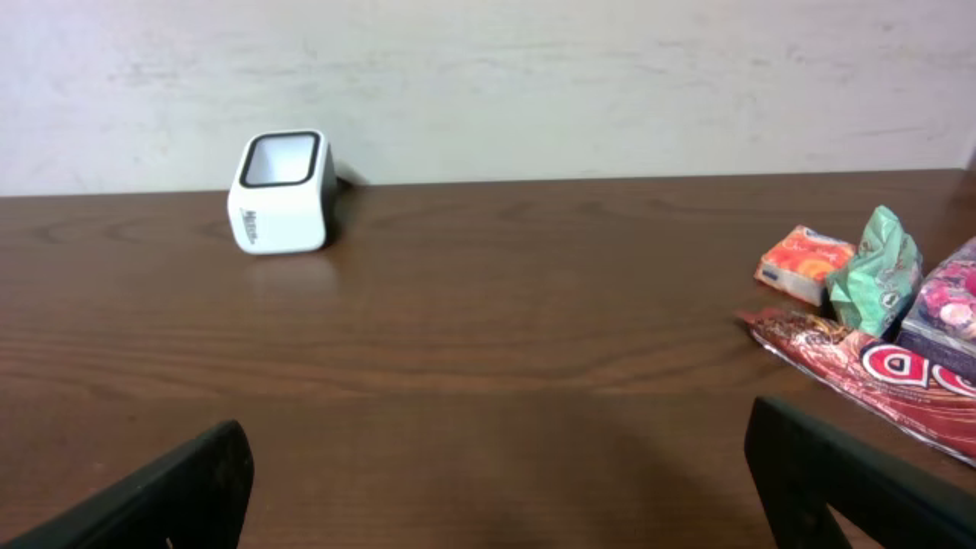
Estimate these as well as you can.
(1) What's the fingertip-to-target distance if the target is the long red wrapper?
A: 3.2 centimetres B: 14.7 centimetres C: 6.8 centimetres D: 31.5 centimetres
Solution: D
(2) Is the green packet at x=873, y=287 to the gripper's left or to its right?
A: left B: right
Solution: B
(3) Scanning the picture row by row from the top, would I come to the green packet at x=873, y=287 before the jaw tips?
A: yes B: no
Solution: A
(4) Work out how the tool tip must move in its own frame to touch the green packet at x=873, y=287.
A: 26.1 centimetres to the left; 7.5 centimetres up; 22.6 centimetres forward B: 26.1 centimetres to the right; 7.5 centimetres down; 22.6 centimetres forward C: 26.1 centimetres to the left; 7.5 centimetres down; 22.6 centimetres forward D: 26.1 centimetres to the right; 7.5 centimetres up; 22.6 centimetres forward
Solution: B
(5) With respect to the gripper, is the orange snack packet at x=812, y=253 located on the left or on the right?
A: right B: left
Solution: A
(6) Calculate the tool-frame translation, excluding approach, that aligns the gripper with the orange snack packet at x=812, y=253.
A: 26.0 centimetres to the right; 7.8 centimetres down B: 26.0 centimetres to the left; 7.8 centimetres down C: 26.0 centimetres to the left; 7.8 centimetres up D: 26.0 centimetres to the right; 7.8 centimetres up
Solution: A
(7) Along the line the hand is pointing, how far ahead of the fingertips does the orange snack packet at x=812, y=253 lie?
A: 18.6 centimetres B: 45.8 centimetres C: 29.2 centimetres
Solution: C
